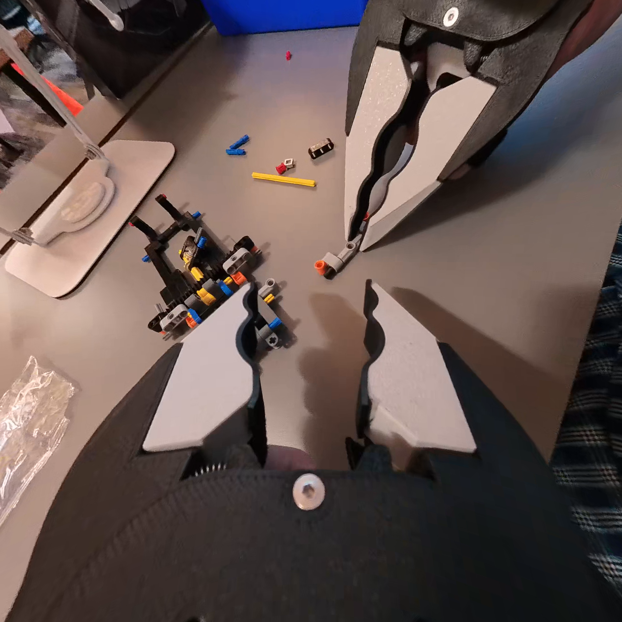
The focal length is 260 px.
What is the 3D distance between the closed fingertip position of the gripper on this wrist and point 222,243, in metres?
0.126

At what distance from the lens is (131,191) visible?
12.24 inches

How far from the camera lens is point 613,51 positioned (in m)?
0.196

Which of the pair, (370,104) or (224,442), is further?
(370,104)

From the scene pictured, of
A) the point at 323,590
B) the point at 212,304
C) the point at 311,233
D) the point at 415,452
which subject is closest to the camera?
the point at 323,590

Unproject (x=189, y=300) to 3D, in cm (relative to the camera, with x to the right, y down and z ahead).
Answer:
(-8.3, -0.7, 17.8)

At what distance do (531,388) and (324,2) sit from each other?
0.452m

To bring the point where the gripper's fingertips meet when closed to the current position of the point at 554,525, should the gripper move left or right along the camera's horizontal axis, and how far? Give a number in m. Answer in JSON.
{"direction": "right", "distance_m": 0.045}

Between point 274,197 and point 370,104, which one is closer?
point 370,104

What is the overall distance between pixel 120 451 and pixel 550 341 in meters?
0.187

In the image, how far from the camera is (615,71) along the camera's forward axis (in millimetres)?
188

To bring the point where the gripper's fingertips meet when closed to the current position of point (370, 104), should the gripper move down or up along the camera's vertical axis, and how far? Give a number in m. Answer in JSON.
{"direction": "up", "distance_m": 0.098}

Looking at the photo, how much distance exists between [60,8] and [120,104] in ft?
0.351

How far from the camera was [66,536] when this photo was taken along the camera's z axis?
1.84 inches

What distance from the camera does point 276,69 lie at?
0.331 meters

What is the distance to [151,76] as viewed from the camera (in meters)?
0.443

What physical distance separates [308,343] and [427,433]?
0.383 feet

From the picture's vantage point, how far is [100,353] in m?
0.227

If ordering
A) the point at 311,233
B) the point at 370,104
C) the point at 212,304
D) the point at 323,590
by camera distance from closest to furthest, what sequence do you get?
the point at 323,590 < the point at 370,104 < the point at 212,304 < the point at 311,233

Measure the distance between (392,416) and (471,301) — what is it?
12.2 centimetres

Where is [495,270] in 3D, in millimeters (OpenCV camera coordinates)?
(112, -24, 159)

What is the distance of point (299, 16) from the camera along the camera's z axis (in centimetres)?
33.6

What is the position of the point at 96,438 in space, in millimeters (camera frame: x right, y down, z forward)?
(-51, 30, 62)

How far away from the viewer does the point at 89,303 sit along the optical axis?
25.7cm

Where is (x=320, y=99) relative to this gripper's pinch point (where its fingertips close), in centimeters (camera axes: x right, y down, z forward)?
(1.0, -21.1, 12.8)

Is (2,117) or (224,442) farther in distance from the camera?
(2,117)

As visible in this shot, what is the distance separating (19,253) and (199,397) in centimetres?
43.5
